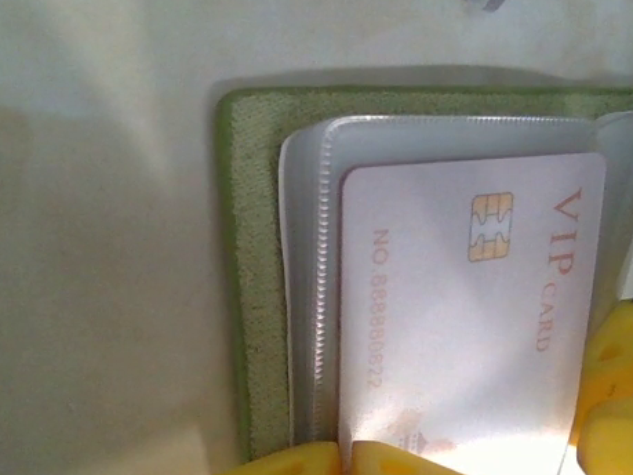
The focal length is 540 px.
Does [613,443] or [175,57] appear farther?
[613,443]

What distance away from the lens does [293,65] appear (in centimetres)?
8.0

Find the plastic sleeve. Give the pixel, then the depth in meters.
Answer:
(306,279), 0.082 meters

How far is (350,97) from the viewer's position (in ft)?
0.278

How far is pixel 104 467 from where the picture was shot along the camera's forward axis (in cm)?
7.7

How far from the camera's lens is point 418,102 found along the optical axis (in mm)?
91

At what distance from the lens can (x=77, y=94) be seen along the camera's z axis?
6.6cm

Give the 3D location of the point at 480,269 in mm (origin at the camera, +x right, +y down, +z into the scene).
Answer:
(28, 6, 93)

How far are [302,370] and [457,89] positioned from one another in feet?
0.183

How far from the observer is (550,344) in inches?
4.13

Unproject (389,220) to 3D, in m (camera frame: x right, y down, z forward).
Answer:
(0.011, -0.003, 0.083)

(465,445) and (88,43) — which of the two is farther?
(465,445)

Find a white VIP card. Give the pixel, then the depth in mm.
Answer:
(455, 307), 92 mm

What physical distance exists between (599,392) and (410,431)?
0.046 m

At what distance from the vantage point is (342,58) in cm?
8.4

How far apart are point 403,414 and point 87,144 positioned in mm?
66

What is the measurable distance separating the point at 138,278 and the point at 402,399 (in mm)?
48

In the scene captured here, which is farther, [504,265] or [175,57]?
[504,265]

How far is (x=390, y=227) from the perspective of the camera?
8.3 cm
